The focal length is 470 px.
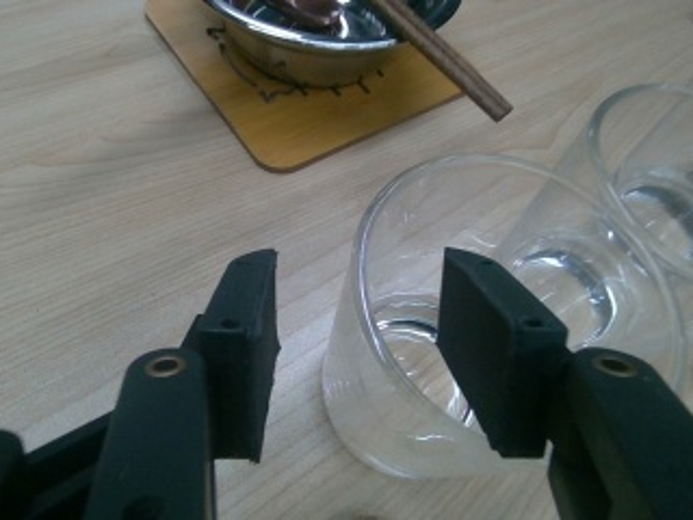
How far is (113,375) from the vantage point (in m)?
0.158

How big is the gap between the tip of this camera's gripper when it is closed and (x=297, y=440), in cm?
7.3

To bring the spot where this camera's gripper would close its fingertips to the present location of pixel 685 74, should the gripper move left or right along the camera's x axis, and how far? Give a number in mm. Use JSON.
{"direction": "right", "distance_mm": 211}

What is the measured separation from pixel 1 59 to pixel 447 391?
254mm

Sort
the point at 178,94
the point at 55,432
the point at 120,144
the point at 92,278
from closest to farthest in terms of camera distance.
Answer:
the point at 55,432, the point at 92,278, the point at 120,144, the point at 178,94

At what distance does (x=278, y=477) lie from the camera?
6.02 inches

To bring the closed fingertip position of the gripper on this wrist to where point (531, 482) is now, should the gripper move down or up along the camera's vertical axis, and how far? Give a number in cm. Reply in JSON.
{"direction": "down", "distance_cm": 7.0}

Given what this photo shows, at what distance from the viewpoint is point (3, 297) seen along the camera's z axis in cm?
16.2

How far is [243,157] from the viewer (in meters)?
0.213

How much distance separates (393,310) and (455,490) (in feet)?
0.212

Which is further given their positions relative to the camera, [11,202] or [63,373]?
[11,202]

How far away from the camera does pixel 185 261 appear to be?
0.601ft

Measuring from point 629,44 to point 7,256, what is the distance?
37.0cm

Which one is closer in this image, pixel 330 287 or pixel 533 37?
pixel 330 287

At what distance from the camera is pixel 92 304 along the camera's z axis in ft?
0.549

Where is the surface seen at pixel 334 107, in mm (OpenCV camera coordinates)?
(-6, -76, 234)

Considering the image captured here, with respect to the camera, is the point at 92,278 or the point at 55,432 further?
the point at 92,278

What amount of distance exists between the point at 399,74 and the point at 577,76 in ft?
0.372

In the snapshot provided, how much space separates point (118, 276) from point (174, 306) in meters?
0.025

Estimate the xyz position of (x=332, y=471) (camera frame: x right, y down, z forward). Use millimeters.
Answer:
(-5, 71, 157)

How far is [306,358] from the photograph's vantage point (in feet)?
0.570

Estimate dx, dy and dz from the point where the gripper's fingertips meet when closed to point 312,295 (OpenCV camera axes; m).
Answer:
(-0.015, 0.007, 0.073)

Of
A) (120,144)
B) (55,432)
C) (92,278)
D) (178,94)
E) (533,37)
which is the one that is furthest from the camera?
(533,37)

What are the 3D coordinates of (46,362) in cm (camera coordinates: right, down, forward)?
(-10.4, 3.6, 15.5)

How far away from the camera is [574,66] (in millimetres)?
293

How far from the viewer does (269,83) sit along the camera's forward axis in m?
0.234
